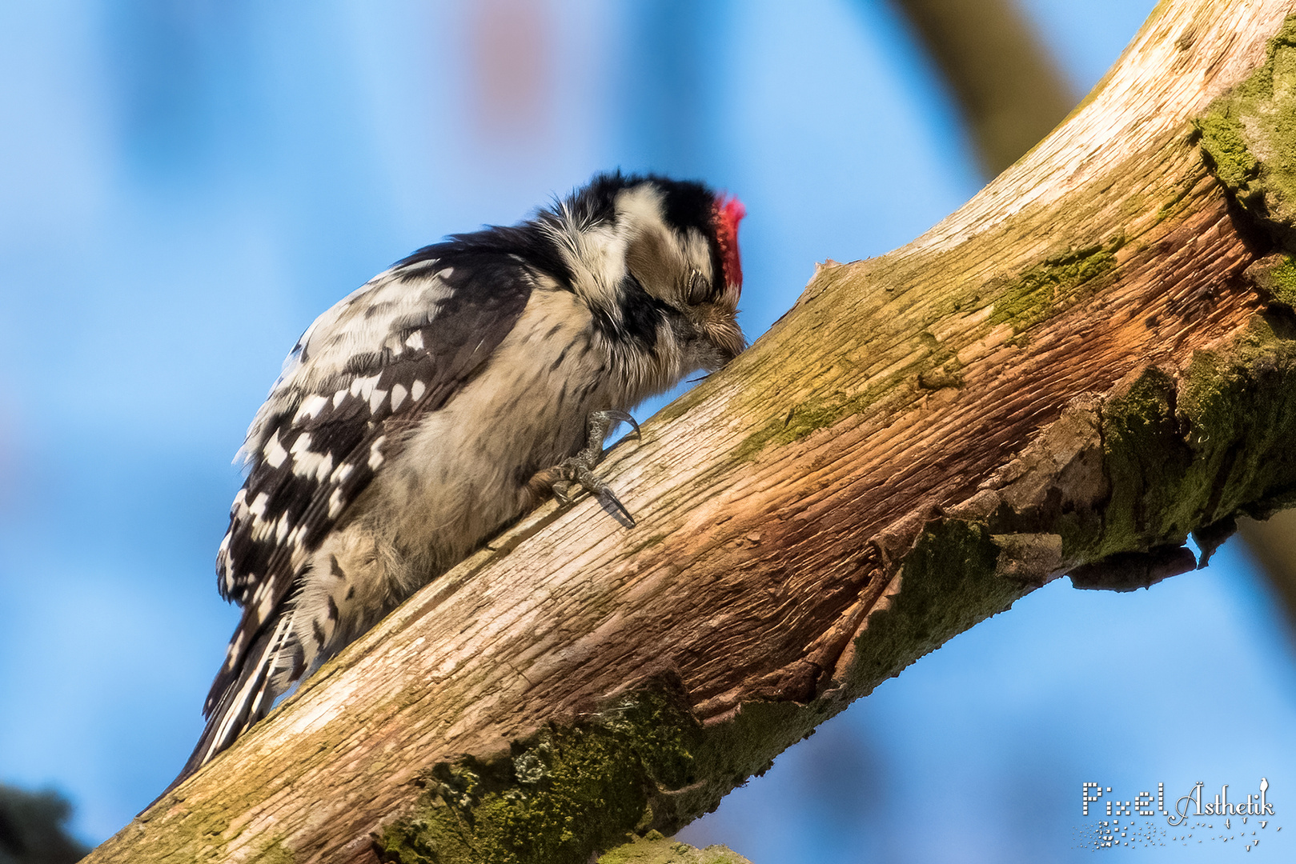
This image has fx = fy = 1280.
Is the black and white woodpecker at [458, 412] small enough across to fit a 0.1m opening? yes
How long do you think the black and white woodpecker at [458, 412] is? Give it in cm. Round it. That's around 14cm.
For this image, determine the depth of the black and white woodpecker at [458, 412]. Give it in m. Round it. Looks like 0.22m.
